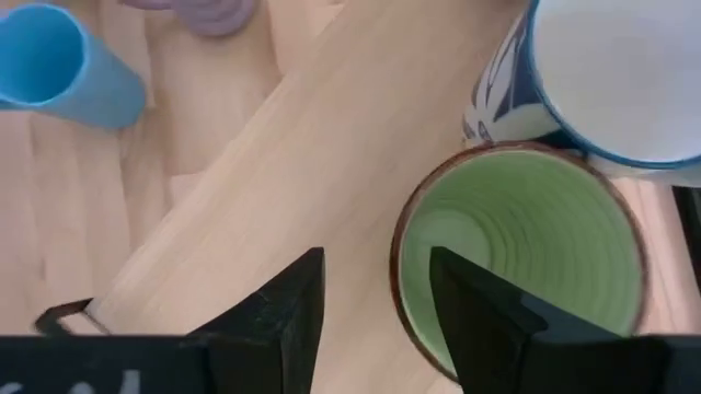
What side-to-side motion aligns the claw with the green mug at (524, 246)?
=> Right 80 mm
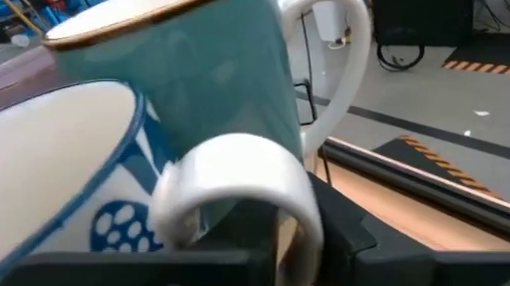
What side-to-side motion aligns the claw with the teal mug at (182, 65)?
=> Left 36 mm
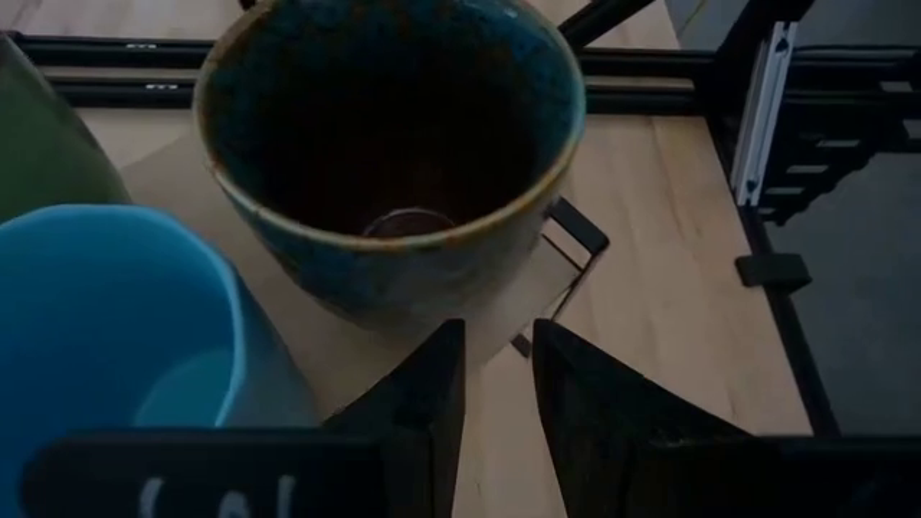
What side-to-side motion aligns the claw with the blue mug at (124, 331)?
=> Left 123 mm
